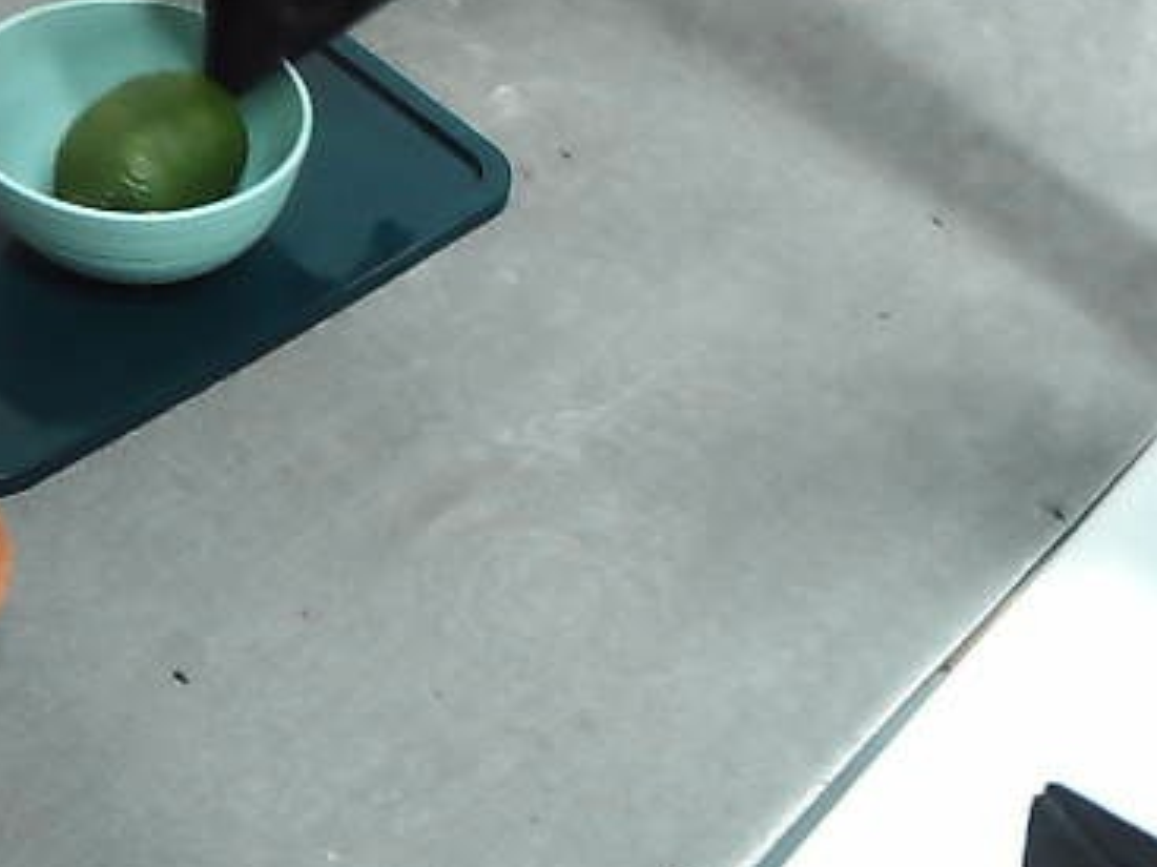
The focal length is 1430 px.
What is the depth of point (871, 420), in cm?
54.0
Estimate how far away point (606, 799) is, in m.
0.421
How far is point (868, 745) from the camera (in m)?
0.453
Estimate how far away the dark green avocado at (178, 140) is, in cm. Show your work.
Physical size ≈ 6.3 cm
Endpoints: (61, 140), (247, 140)
Size in the image = 247 − 61 = 186 px
Distance from the camera = focal length × physical size ÷ size in the image = 1430 × 6.3 ÷ 186 = 48.4 cm
